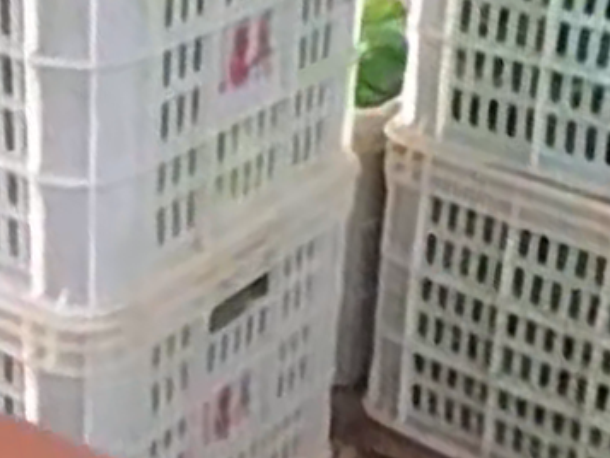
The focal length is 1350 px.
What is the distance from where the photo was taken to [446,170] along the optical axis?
1.10m

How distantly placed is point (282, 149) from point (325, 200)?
0.09 meters

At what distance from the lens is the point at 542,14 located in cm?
102.8

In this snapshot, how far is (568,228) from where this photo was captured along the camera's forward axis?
106.9 cm

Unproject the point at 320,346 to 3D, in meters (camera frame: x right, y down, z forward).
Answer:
(0.012, 0.096, 1.130)

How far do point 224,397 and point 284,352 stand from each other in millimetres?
72

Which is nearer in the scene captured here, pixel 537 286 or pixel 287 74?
pixel 287 74

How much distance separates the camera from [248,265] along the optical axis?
38.50 inches

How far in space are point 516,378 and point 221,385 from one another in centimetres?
27.8

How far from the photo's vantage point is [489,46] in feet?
3.48

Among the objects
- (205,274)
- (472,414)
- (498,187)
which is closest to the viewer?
(205,274)

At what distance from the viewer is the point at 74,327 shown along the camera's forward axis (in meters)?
0.85

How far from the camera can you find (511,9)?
1.04 m

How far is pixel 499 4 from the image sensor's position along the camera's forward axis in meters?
1.04

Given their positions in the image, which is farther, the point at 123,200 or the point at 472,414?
the point at 472,414

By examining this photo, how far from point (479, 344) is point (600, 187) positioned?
18.8 cm

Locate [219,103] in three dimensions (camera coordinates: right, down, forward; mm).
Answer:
(-56, -83, 890)

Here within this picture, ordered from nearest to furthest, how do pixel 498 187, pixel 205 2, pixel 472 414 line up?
1. pixel 205 2
2. pixel 498 187
3. pixel 472 414

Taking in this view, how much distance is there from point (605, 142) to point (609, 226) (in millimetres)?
64

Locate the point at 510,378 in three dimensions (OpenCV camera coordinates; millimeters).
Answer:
(171, 124, 1167)

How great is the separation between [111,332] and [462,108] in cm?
37.6

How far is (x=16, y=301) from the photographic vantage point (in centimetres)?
87.0
